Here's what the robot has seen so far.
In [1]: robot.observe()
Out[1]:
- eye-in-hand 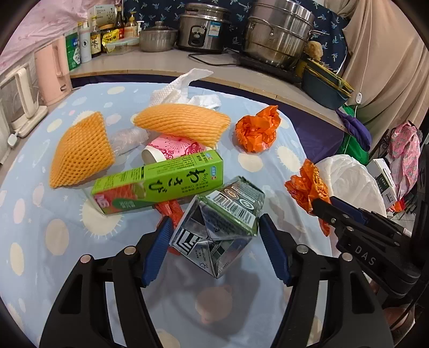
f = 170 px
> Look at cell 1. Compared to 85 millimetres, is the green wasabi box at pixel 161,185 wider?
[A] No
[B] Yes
[A]
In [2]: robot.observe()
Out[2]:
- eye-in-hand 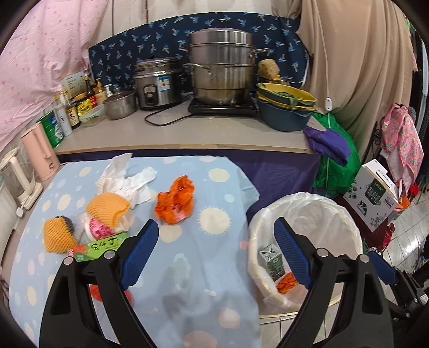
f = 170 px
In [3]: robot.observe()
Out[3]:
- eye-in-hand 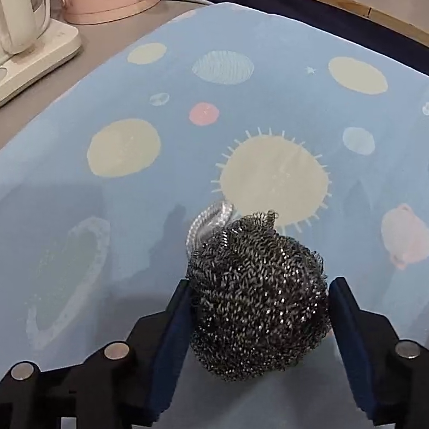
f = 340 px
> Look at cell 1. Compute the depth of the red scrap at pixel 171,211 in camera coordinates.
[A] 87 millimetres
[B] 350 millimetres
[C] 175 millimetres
[C]
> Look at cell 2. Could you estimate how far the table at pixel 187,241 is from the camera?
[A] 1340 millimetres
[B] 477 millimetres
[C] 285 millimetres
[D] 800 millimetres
[C]
